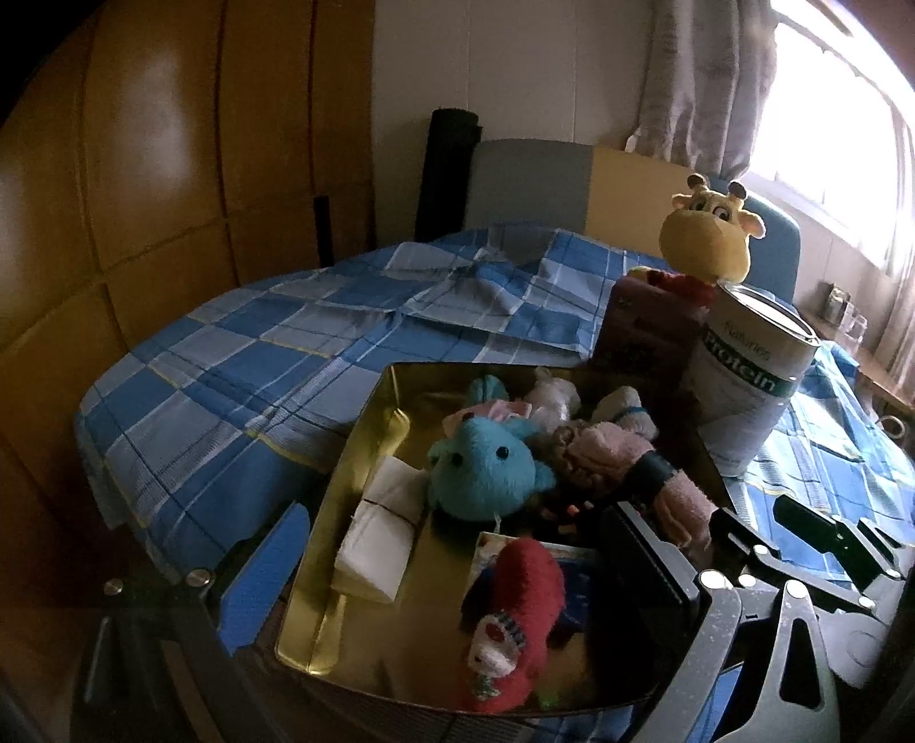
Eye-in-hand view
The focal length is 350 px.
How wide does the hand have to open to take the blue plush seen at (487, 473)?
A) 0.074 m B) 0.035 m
A)
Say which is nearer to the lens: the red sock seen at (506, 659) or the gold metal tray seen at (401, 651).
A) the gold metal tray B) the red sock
B)
